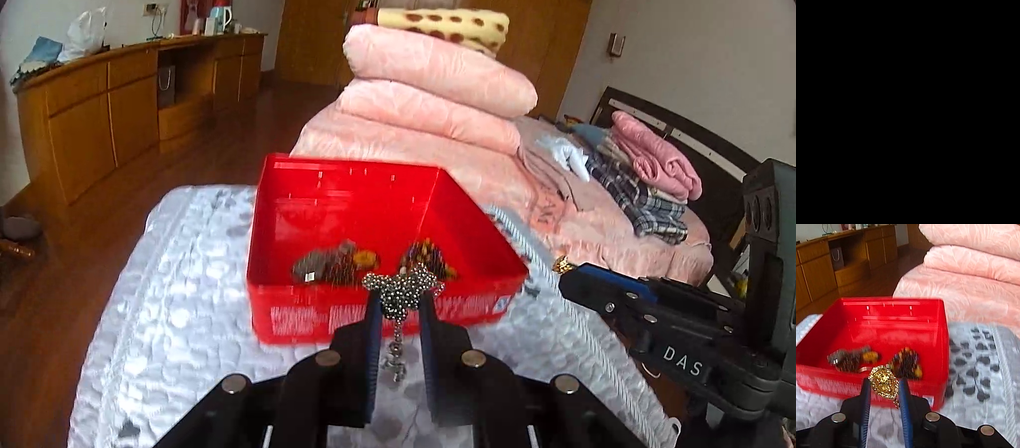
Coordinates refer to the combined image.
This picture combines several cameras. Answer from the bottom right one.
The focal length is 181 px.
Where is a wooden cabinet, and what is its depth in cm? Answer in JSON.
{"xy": [814, 275], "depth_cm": 161.8}
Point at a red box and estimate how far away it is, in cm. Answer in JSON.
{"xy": [913, 319], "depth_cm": 41.0}
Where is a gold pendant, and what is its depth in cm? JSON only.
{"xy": [883, 381], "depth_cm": 12.5}
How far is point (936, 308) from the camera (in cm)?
37.8
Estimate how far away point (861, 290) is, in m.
1.872
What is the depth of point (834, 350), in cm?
37.1
